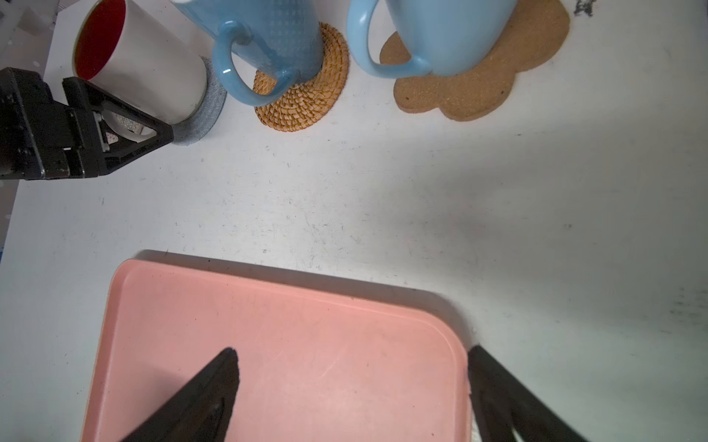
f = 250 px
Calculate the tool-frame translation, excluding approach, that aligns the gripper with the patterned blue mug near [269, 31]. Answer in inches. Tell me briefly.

Move 2.3 in left and 4.7 in up.

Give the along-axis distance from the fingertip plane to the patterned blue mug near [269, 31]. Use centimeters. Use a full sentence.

The approach-axis offset between the TCP and the patterned blue mug near [269, 31] is 14.6 cm.

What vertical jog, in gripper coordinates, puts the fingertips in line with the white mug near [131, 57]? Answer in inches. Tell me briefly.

Move 4.3 in up.

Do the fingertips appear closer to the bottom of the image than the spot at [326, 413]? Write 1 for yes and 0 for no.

0.

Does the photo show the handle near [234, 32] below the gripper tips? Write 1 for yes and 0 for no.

0.

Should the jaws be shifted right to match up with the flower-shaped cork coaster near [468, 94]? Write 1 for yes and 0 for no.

1

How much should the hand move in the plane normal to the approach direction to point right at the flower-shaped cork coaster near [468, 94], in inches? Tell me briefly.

The gripper should go 3.3 in right and 3.3 in up.

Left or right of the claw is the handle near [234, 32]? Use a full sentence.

In this image, the handle near [234, 32] sits on the gripper's left.

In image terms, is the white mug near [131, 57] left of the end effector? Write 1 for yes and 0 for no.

1

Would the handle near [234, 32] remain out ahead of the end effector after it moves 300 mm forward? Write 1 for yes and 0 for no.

0

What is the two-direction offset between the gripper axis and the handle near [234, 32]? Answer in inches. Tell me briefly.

Move the gripper 3.0 in left and 4.6 in up.

